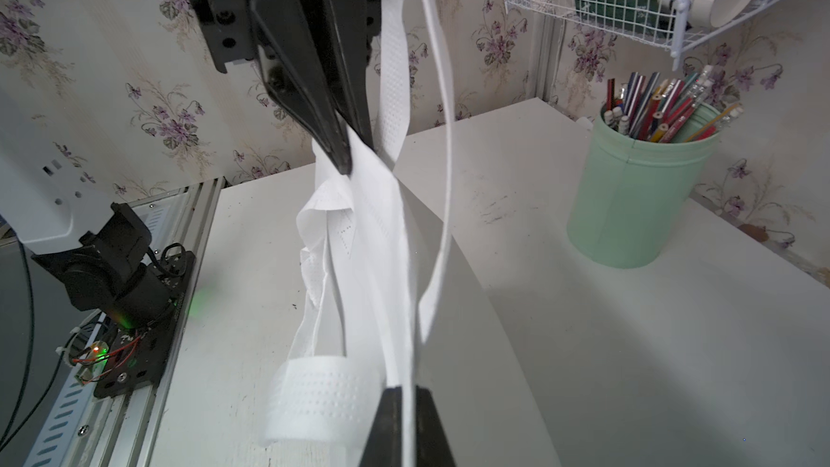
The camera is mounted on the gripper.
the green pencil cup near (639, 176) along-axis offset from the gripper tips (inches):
9.1
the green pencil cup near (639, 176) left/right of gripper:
right
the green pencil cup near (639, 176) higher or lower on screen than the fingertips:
higher
